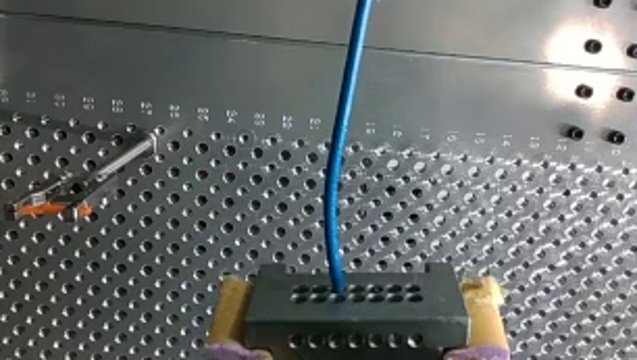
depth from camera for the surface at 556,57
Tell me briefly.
Estimated at 437 mm.
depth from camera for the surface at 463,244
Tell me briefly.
Estimated at 479 mm.
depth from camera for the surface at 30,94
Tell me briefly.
Estimated at 460 mm.
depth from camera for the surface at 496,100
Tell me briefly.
Estimated at 447 mm.
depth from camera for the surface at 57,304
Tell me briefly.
Estimated at 503 mm.
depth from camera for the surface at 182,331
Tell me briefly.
Estimated at 508 mm.
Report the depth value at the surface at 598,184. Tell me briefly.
It's 460 mm away.
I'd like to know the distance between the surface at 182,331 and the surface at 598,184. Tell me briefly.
Roughly 344 mm.
